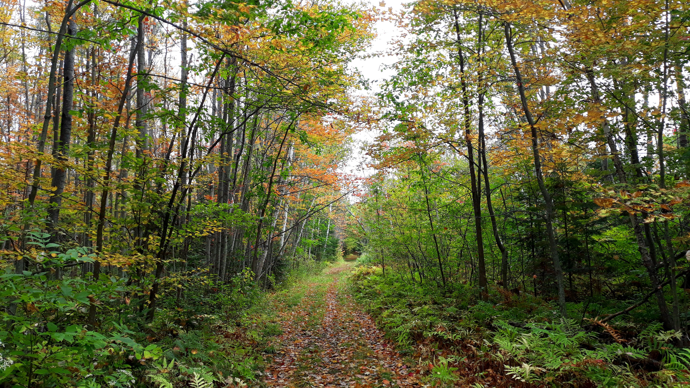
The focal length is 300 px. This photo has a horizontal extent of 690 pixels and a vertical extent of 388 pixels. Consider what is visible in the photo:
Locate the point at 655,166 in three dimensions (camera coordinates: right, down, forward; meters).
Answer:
(6.71, -0.59, 6.56)

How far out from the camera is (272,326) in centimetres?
760

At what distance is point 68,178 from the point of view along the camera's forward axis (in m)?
11.0

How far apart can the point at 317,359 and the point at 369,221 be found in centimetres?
912

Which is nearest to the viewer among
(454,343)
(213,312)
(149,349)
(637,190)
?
(149,349)

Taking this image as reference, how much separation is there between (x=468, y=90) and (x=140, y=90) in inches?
318

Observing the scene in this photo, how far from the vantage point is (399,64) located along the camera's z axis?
8477 mm

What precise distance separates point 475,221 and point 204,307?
7.34 meters

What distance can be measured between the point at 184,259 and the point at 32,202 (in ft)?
13.6

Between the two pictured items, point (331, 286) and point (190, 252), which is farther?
point (331, 286)

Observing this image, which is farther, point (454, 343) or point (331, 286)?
point (331, 286)

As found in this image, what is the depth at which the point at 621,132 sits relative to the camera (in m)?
5.50

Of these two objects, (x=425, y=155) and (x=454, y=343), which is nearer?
(x=454, y=343)

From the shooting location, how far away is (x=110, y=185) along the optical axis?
4102mm

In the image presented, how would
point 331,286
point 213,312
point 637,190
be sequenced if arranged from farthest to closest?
point 331,286
point 213,312
point 637,190

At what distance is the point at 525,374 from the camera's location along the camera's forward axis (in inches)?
162

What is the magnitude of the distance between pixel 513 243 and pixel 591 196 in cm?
270

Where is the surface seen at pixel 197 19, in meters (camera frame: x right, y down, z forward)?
(-1.95, -2.31, 4.01)

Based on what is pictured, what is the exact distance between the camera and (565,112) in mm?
5898

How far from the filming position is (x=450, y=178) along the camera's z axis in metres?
9.48

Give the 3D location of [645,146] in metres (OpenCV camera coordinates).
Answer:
(5.31, -0.84, 5.37)

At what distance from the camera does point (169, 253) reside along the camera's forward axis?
7820mm

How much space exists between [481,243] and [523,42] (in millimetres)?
4733
